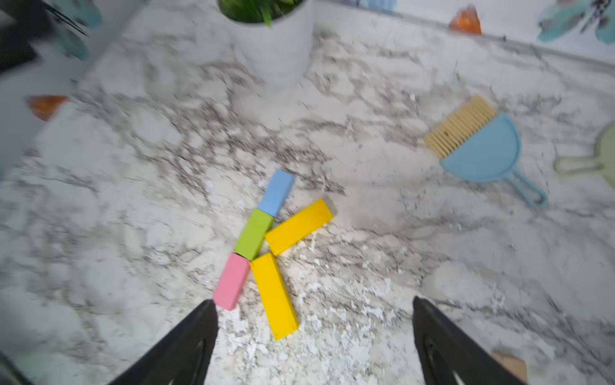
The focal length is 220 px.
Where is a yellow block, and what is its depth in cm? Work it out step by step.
Location: (270, 282)
Endpoints: (261, 300), (286, 291)
Apparent size = sqrt((286 - 261)^2 + (300 - 291)^2) = 27 px
Real size ≈ 3.3 cm
Depth = focal length * real size / apparent size = 220 * 3.3 / 27 = 26.9 cm
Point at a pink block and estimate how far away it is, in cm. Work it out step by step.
Location: (235, 270)
Endpoints: (220, 277), (242, 286)
Apparent size = sqrt((242 - 220)^2 + (286 - 277)^2) = 24 px
Real size ≈ 3.1 cm
Depth = focal length * real size / apparent size = 220 * 3.1 / 24 = 28.4 cm
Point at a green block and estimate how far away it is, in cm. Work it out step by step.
Location: (250, 239)
Endpoints: (242, 229), (263, 239)
Apparent size = sqrt((263 - 242)^2 + (239 - 229)^2) = 23 px
Real size ≈ 3.1 cm
Depth = focal length * real size / apparent size = 220 * 3.1 / 23 = 29.7 cm
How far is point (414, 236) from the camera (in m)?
0.284
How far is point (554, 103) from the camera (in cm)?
32.0
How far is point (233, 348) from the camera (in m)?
0.267
